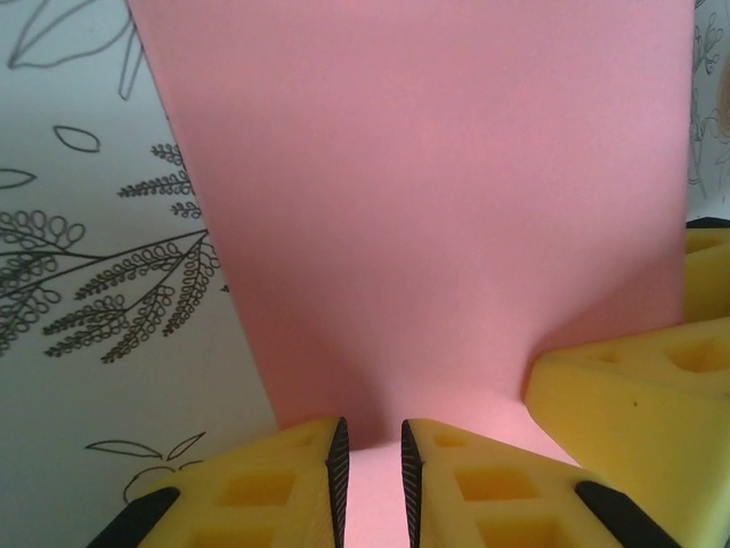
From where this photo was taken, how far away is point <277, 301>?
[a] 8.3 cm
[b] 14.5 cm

[a] 8.3 cm

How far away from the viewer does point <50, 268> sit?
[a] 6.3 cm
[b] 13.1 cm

[a] 6.3 cm

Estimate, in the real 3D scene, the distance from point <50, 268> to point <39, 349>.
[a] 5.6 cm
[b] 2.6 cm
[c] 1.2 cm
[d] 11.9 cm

[c] 1.2 cm

